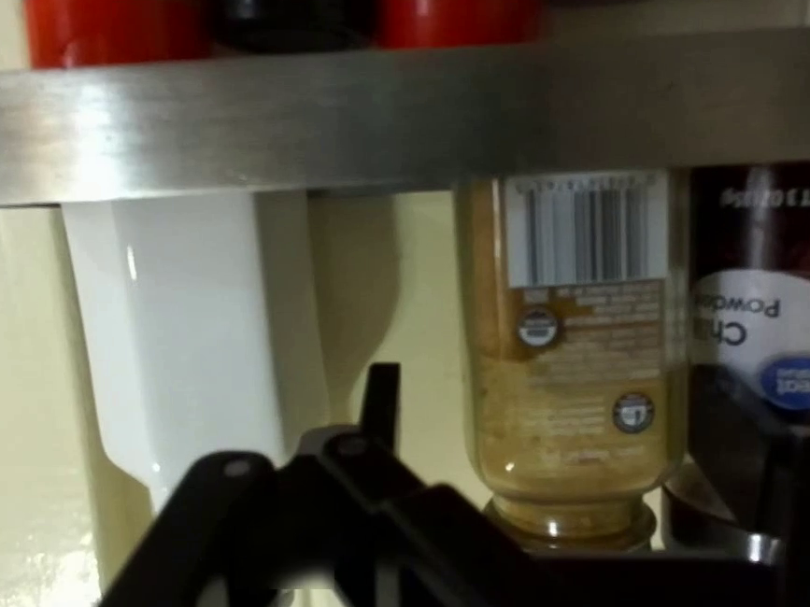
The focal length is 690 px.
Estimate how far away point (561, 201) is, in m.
0.146
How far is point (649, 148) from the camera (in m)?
0.136
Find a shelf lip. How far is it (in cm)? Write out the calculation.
Pixel: (761, 96)
Edges: (457, 49), (465, 178)
Size in pixels = √((465 − 457)² + (178 − 49)²) = 129 px
Actual size ≈ 2.4 cm
Distance = focal length × actual size ÷ size in pixels = 690 × 2.4 ÷ 129 = 12.8 cm
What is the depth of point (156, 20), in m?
0.170
